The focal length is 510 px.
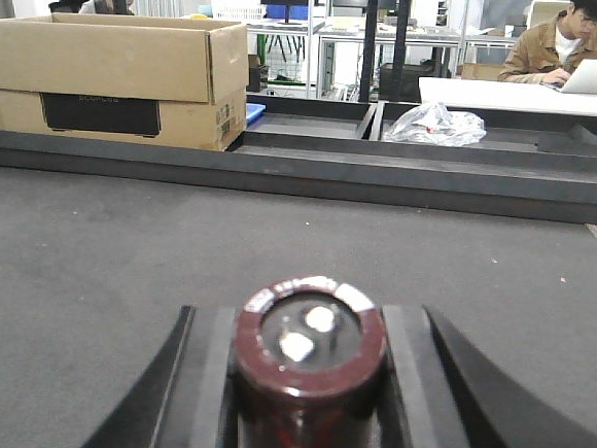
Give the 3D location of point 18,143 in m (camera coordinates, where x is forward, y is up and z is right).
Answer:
(1.056, 0.166, -0.578)

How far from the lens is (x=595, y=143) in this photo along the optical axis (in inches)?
63.49

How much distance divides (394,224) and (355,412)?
0.801 metres

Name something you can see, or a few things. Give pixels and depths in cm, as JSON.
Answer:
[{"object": "desk", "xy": [82, 263], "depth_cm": 74.3}, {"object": "capacitor", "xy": [308, 337], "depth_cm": 9.7}]

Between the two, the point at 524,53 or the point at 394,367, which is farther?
the point at 524,53

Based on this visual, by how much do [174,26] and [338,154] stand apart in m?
0.465

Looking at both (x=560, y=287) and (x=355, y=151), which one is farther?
(x=355, y=151)

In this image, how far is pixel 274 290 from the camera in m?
0.107

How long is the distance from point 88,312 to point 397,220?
515 millimetres

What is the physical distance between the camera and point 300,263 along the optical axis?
2.477ft

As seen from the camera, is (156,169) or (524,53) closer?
(156,169)

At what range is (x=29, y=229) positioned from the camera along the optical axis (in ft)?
2.748

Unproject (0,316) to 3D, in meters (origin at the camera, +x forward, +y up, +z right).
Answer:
(0.630, -0.112, -0.362)

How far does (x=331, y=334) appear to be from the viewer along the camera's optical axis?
9.8 cm

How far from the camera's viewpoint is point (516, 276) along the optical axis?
2.404 ft

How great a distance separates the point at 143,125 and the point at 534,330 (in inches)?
31.24

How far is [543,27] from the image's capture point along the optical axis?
2443 mm

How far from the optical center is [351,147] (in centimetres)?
119.8
